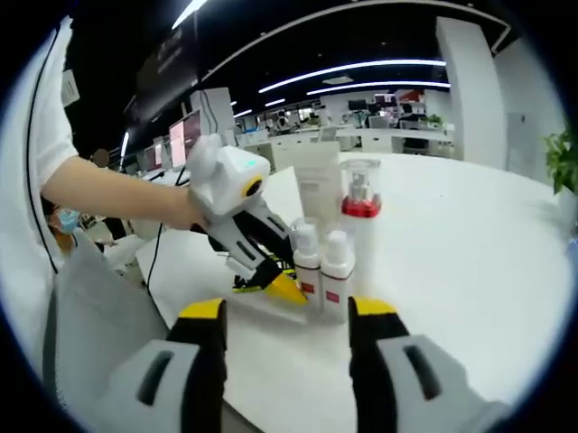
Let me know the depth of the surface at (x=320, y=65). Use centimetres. 361.6 centimetres
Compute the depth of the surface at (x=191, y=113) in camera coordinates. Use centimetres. 62.9 centimetres
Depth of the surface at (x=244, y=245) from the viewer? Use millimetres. 192 millimetres
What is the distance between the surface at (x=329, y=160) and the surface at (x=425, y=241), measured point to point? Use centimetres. 24.8 centimetres
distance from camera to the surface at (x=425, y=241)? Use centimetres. 27.1 centimetres
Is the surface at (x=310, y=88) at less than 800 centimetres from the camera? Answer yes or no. yes
